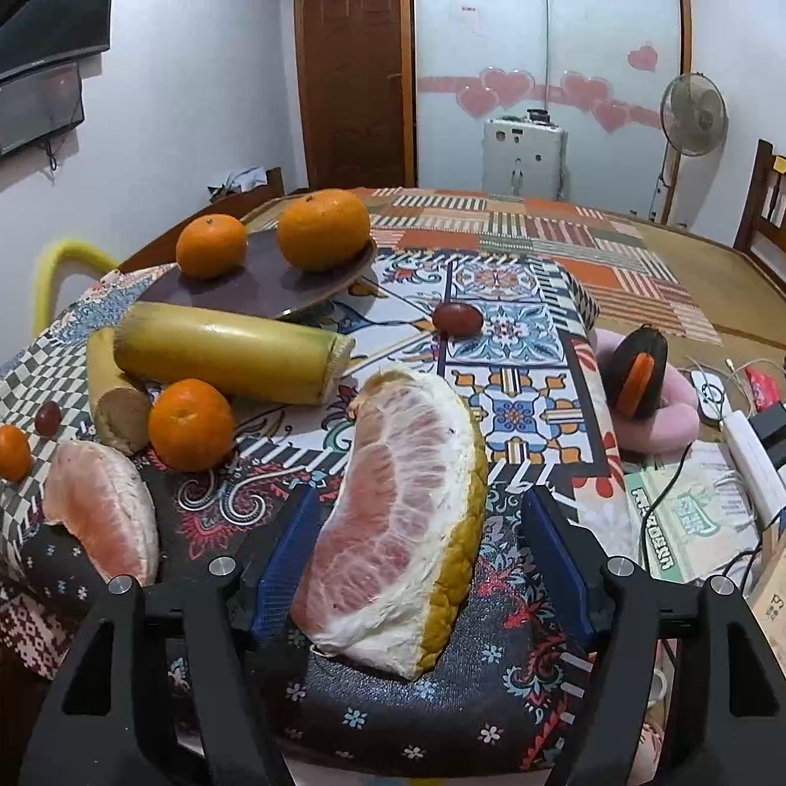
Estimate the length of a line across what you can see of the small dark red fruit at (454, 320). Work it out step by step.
Actual span ≈ 2.8 cm
Endpoints: (432, 320), (483, 320)
Apparent span = 483 − 432 = 51 px
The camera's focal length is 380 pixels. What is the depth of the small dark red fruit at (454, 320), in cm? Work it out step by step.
Depth = focal length × actual span ÷ apparent span = 380 × 2.8 ÷ 51 = 20.9 cm
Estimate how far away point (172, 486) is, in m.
0.131
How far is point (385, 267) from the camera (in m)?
0.278
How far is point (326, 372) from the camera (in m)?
0.151
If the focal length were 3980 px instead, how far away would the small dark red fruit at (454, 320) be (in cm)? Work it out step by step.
Depth = focal length × actual span ÷ apparent span = 3980 × 2.8 ÷ 51 = 218.5 cm
